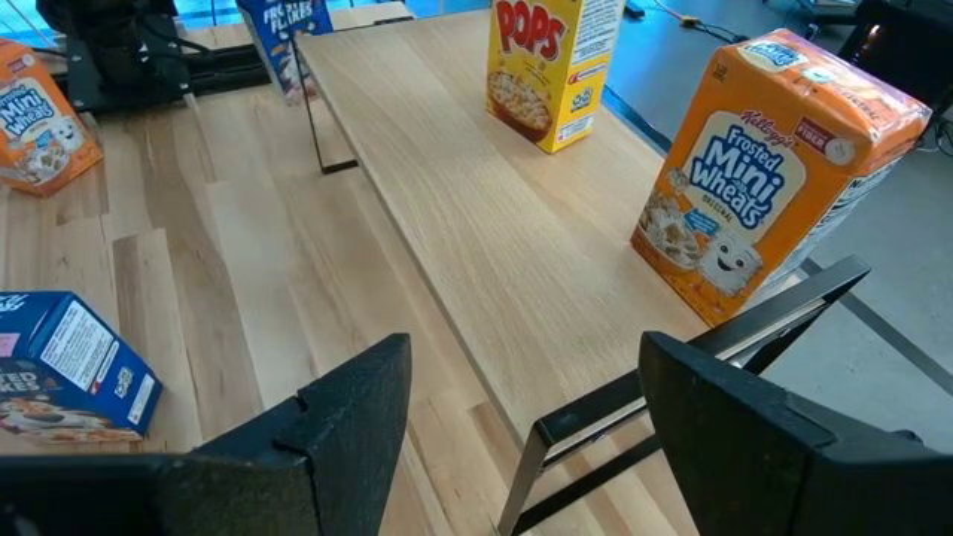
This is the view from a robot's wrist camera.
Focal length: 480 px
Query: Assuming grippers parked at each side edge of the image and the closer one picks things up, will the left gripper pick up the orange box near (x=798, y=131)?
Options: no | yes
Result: no
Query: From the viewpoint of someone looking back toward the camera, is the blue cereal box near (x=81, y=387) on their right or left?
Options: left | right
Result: right
